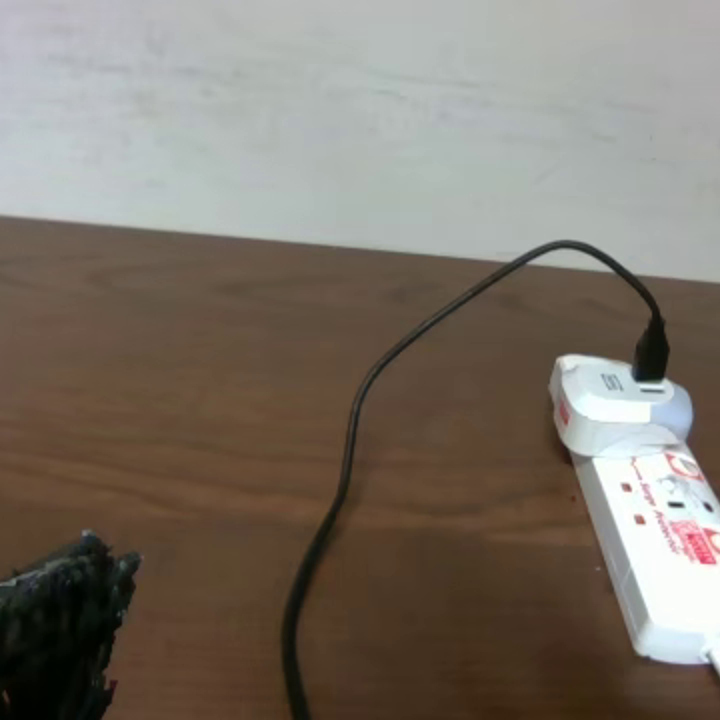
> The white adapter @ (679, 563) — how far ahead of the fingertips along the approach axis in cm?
Approx. 15.4cm.
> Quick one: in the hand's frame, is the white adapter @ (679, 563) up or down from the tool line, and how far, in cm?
Down 13.2cm.
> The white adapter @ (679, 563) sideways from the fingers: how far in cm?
Right 11.2cm.
